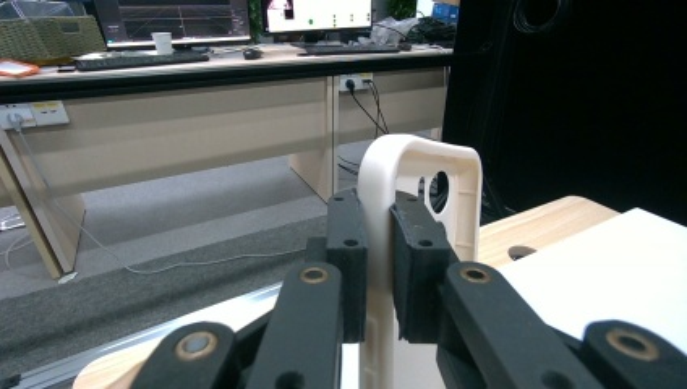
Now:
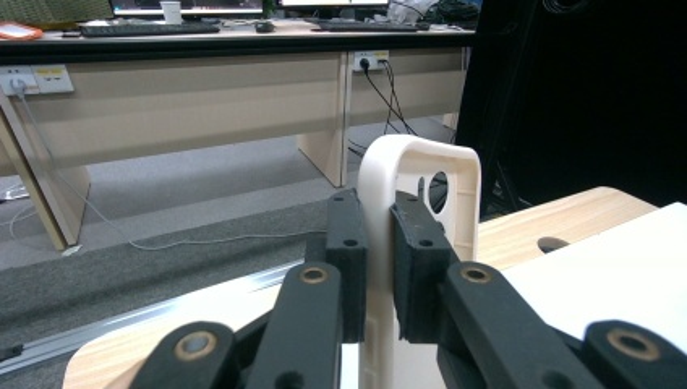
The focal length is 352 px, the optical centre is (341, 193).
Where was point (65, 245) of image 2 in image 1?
[61, 273]
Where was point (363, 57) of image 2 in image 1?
[349, 78]
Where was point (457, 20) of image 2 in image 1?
[438, 39]
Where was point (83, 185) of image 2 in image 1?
[78, 212]
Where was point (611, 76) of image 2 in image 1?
[581, 90]
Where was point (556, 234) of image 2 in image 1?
[526, 242]
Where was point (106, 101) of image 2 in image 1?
[100, 130]
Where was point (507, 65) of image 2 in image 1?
[486, 81]
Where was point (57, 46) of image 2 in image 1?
[54, 84]
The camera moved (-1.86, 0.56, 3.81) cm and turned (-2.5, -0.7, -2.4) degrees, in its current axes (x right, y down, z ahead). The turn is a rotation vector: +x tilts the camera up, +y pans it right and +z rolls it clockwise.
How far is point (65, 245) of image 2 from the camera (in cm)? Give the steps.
In image 1: (61, 273)
Lens distortion: small
Corrected for the turn = (61, 273) rotated by (2.5, 0.7, 2.4) degrees = (67, 245)
Shift in x = 67 − 65 = 2 px, too small to triangulate
Estimated depth ≈ 136.9 cm
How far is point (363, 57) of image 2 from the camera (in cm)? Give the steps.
In image 1: (349, 78)
Lens distortion: small
Corrected for the turn = (349, 78) rotated by (2.5, 0.7, 2.4) degrees = (359, 61)
Shift in x = 359 − 363 = -4 px, too small to triangulate
Estimated depth ≈ 148.5 cm
